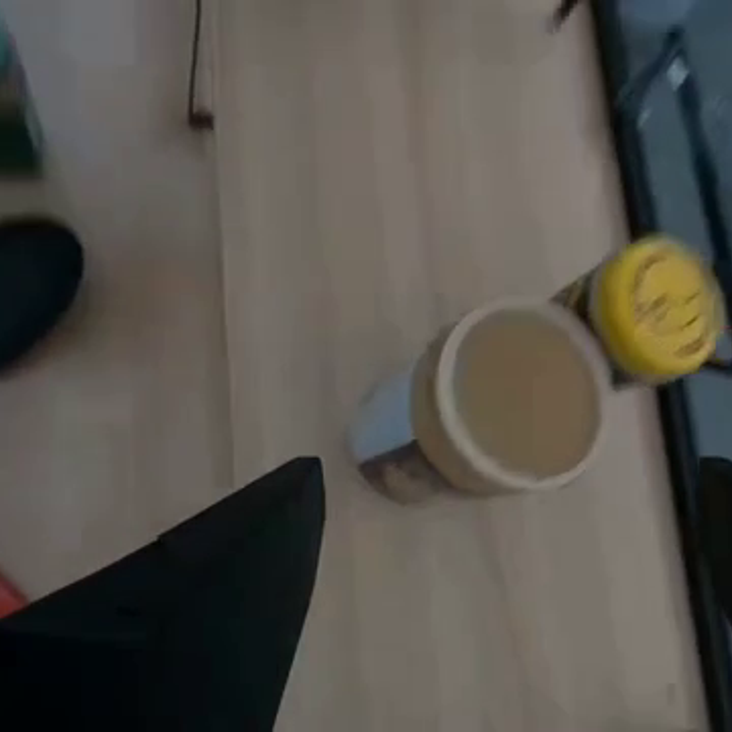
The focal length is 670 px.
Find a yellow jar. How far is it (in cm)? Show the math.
Location: (657, 312)
Edge pixels: (612, 256), (693, 374)
Size in pixels = √((693 − 612)² + (374 − 256)²) = 143 px
Physical size ≈ 5.0 cm
Depth = focal length × physical size / size in pixels = 670 × 5.0 / 143 = 23.4 cm
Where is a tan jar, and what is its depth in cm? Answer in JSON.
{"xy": [501, 399], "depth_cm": 20.0}
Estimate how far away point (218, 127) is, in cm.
30.0
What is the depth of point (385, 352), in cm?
30.6
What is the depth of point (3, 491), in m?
0.360
